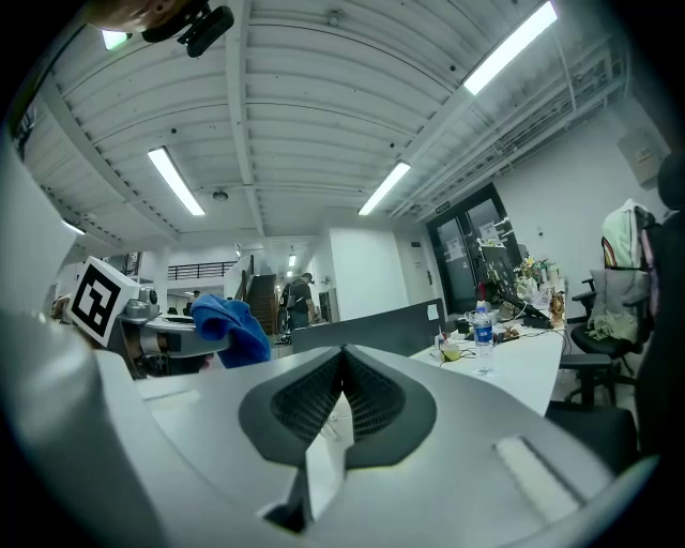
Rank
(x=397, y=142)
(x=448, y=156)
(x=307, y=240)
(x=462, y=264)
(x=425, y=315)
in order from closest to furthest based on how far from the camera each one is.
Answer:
(x=425, y=315)
(x=397, y=142)
(x=448, y=156)
(x=462, y=264)
(x=307, y=240)

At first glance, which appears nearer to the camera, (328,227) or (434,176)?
(434,176)

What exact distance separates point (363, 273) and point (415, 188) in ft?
6.281

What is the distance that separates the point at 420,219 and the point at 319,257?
100.16 inches

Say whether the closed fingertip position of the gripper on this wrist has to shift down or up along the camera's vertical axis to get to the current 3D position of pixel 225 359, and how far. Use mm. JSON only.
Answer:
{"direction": "down", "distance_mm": 57}

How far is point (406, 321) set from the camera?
0.730 m

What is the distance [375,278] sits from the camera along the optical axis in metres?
2.945

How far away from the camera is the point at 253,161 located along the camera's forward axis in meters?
1.685

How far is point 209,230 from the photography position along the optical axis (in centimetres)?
298.1

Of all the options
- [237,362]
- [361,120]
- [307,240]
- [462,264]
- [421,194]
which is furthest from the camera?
[307,240]

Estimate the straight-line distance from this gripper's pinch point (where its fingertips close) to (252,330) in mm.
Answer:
171

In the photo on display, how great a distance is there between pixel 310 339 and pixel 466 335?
0.848 m

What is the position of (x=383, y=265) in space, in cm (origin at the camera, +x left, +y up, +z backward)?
(-78.2, 5.9, -307.4)

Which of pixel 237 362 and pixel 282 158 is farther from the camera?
pixel 282 158

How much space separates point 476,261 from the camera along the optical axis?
2816 millimetres

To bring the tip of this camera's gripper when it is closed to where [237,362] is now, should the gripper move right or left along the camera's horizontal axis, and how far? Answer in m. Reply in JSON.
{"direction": "left", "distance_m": 0.119}

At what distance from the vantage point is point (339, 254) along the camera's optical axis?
9.387ft

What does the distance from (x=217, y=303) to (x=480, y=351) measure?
70.2cm

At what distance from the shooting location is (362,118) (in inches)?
53.97

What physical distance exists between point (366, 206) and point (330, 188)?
0.621m

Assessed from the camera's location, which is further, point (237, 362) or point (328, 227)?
point (328, 227)

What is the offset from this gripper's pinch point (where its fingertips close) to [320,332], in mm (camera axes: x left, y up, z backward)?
(79, -187, -481)

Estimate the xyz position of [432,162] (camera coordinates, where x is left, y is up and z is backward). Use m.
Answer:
(-1.417, 1.688, -2.100)

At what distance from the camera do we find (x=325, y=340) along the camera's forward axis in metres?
0.587

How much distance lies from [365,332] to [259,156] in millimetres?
2248

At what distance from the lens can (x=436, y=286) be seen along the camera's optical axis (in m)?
3.456

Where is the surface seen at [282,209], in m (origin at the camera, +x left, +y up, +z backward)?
(1.146, 1.122, -2.841)
